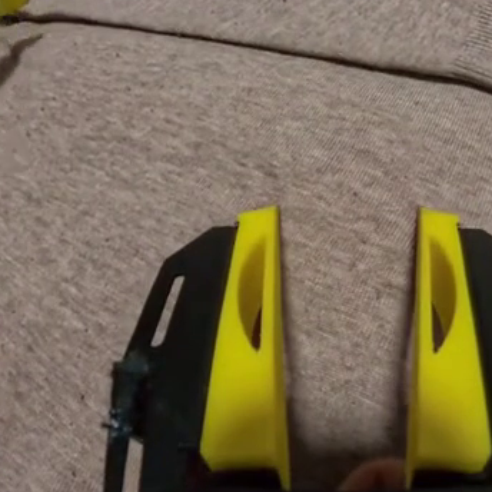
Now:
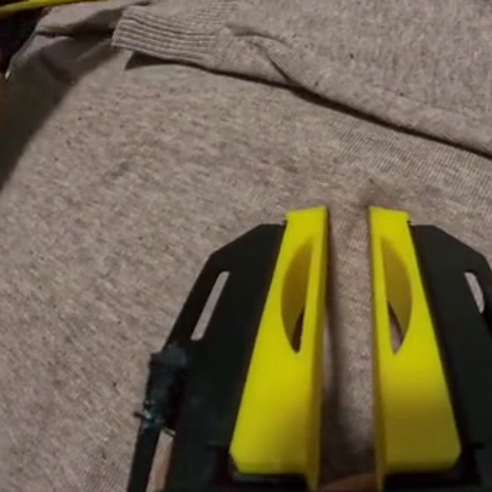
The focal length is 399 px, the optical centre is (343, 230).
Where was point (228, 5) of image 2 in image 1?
[205, 0]
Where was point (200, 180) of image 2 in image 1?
[172, 181]
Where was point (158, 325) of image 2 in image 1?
[126, 333]
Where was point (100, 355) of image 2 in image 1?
[65, 365]
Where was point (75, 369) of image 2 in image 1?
[37, 380]
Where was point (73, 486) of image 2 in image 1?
out of view
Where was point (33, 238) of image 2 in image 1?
out of view
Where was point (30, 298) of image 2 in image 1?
out of view
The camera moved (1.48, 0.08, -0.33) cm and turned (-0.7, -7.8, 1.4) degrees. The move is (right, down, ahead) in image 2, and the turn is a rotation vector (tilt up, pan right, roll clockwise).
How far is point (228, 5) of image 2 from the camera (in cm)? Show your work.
In image 1: (205, 0)
Lens distortion: too large to triangulate
Estimated depth ≈ 23.4 cm
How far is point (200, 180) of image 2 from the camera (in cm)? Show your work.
In image 1: (172, 181)
Lens distortion: too large to triangulate
Estimated depth ≈ 18.6 cm
